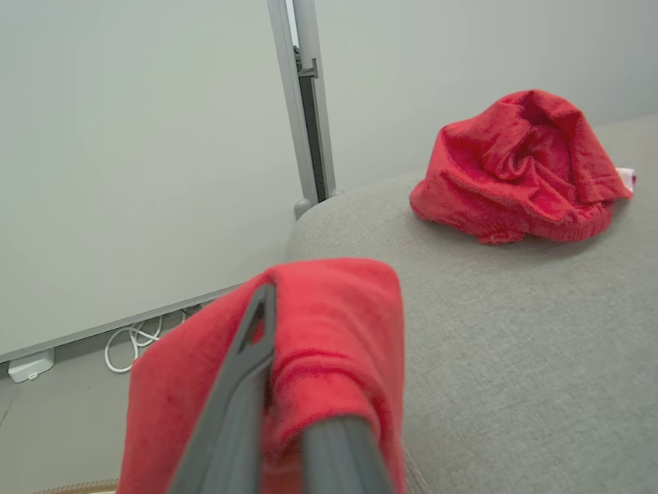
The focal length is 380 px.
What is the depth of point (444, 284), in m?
0.303
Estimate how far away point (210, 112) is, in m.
0.676
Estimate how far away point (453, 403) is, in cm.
22.8
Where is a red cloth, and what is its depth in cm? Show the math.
Location: (521, 181)
Edges: (479, 114), (539, 236)
Apparent span = √((539 − 479)² + (236 − 114)²) = 136 px
True span ≈ 10.5 cm
Depth = focal length × true span ÷ apparent span = 380 × 10.5 ÷ 136 = 29.3 cm
